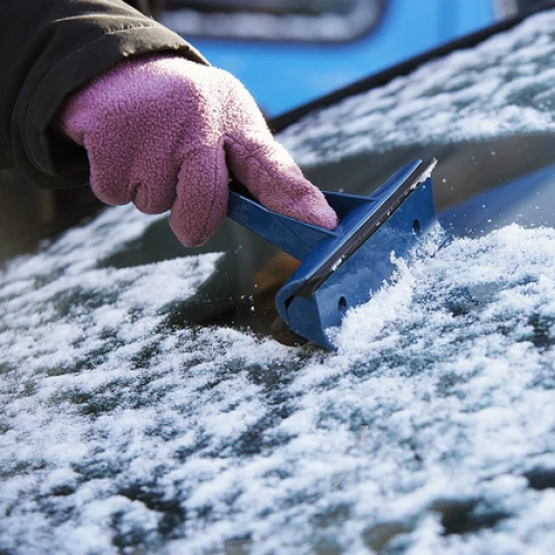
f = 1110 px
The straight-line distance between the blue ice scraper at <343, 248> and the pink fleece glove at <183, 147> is 10.9 centimeters.
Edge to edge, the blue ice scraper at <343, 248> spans 10.1 centimeters.
